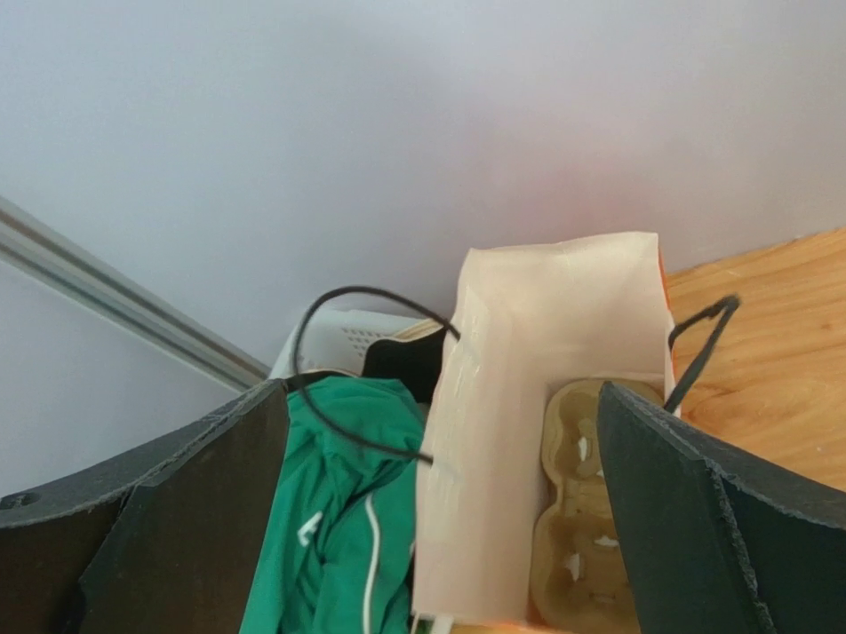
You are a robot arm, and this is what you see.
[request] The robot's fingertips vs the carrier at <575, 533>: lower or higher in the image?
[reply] higher
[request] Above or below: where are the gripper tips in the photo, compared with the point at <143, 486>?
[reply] above
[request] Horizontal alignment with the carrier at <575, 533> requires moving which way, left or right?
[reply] right
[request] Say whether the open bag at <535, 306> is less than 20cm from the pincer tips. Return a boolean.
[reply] false
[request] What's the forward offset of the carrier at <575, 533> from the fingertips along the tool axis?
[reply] 90mm
